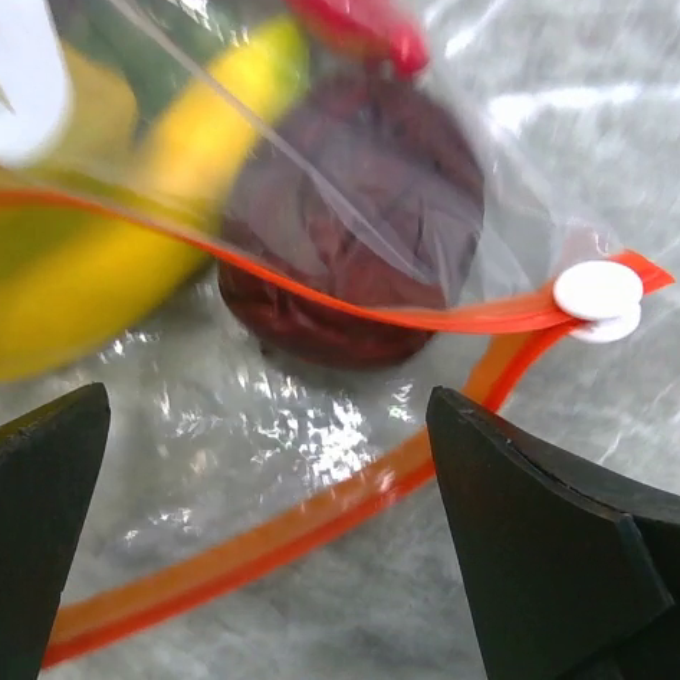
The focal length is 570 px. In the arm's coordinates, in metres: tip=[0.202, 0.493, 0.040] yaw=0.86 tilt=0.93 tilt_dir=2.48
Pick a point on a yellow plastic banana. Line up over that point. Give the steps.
Yellow plastic banana: at (104, 273)
Spot straight below the gripper: (275, 396)
Offset right in the picture ≈ -0.040 m
Offset up in the picture ≈ 0.033 m
Picture right, in the arm's axes = (cos(yaw), sin(yaw)) = (cos(0.86), sin(0.86)) = (0.652, 0.758)
Picture up, in the arm's axes = (-sin(yaw), cos(yaw)) = (-0.758, 0.652)
Move = offset right · picture right + offset up · picture up = -0.040 · (0.652, 0.758) + 0.033 · (-0.758, 0.652) = (-0.051, -0.009) m
New position = tip + move = (0.202, 0.493) + (-0.051, -0.009) = (0.151, 0.484) m
Length of the move = √((-0.051)² + (-0.009)²) = 0.052 m
Lined up before moving (within 0.02 m)? 0.052 ≥ 0.02, so no
